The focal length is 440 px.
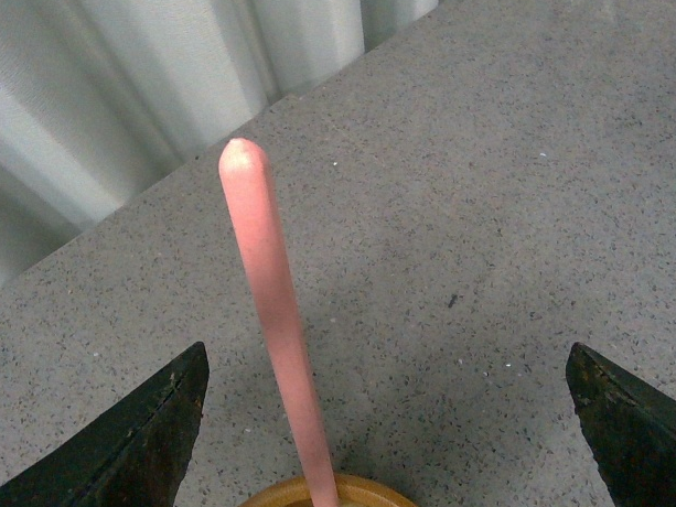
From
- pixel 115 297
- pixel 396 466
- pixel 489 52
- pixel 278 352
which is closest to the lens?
pixel 278 352

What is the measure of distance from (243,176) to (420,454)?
0.214 meters

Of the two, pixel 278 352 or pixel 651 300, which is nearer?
pixel 278 352

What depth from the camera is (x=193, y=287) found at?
306 mm

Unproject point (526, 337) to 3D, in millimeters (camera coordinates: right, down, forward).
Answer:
(112, 50, 259)

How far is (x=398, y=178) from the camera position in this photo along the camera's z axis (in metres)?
0.330

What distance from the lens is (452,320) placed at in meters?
0.270

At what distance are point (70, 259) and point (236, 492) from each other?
215 mm

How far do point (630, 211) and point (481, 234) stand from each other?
0.102 metres

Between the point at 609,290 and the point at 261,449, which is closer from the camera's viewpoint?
the point at 261,449

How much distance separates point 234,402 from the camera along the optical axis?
0.261m

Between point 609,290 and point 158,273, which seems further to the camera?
point 158,273

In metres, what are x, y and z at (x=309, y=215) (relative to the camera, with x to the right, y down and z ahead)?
(-0.021, -0.028, 0.323)

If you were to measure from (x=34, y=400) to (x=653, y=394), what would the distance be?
0.327 metres

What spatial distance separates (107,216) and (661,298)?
15.44 inches

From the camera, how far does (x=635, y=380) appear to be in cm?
8.4

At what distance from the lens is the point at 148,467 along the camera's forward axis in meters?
0.075

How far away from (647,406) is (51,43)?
0.357 m

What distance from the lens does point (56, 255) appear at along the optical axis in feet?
1.099

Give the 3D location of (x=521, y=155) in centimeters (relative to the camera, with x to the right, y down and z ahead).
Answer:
(13.7, -7.3, 32.7)

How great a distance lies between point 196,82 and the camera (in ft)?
1.127

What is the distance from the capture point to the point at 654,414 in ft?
0.243

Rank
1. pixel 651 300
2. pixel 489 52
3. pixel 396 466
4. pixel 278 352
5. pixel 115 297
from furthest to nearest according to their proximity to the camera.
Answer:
pixel 489 52 → pixel 115 297 → pixel 651 300 → pixel 396 466 → pixel 278 352
